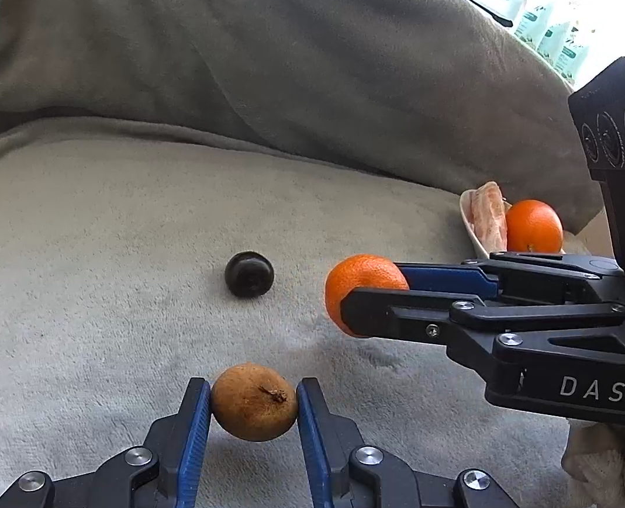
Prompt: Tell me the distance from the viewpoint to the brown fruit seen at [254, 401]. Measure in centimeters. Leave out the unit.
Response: 10.3

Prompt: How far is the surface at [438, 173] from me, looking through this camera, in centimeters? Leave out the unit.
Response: 36.0

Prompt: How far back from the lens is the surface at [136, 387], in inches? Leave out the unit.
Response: 4.9

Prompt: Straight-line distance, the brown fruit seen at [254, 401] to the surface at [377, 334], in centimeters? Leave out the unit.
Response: 5.5

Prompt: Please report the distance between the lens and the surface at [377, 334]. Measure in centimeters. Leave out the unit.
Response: 13.4

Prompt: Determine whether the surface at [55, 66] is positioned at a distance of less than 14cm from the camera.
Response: nope

